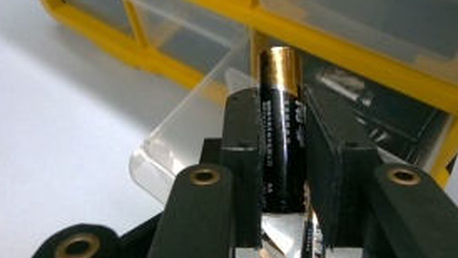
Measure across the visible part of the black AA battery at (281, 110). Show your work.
Real size ≈ 4.3 cm
Edge pixels: (279, 47), (286, 211)
Size in the image = √((286 − 279)² + (211 − 47)²) = 164 px
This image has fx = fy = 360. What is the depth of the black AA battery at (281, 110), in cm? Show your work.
Depth = focal length × real size ÷ size in the image = 360 × 4.3 ÷ 164 = 9.4 cm
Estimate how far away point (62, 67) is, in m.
0.350
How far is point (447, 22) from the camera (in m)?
0.147
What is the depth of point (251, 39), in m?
0.220
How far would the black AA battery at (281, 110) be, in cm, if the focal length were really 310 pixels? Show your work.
Depth = focal length × real size ÷ size in the image = 310 × 4.3 ÷ 164 = 8.1 cm
